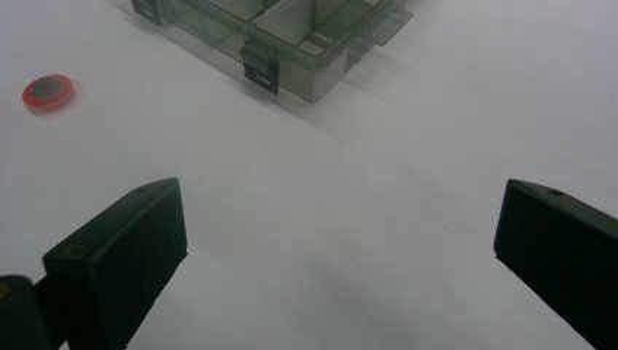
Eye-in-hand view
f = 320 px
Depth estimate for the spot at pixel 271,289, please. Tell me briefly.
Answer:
6 inches, roughly.
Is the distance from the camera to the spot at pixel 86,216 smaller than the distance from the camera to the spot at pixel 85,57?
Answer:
yep
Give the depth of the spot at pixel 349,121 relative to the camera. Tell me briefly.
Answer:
8 inches or so.
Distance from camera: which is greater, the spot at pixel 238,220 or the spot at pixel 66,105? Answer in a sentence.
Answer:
The spot at pixel 66,105 is farther.
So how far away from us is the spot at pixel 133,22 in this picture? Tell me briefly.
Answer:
Depth: 10 inches.
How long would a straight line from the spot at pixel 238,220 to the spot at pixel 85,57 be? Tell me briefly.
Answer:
Just about 7 inches.
